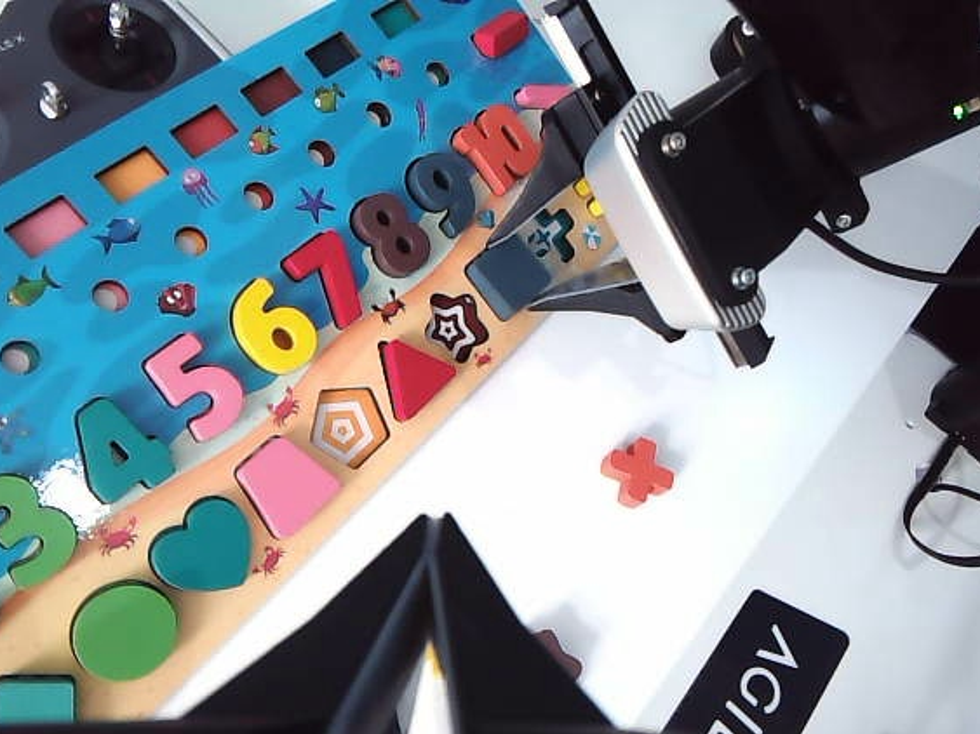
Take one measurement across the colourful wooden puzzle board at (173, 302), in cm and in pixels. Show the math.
True size ≈ 18.4 cm
Endpoints: (85, 141), (311, 550)
Apparent size = √((311 - 85)² + (550 - 141)²) = 467 px
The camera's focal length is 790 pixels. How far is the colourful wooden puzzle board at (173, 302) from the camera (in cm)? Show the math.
Depth = focal length · true size / apparent size = 790 · 18.4 / 467 = 31.1 cm
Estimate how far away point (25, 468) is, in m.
0.28
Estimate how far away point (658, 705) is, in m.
0.38
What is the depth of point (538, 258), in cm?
38.7
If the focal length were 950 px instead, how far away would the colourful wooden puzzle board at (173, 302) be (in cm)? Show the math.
Depth = focal length · true size / apparent size = 950 · 18.4 / 467 = 37.4 cm
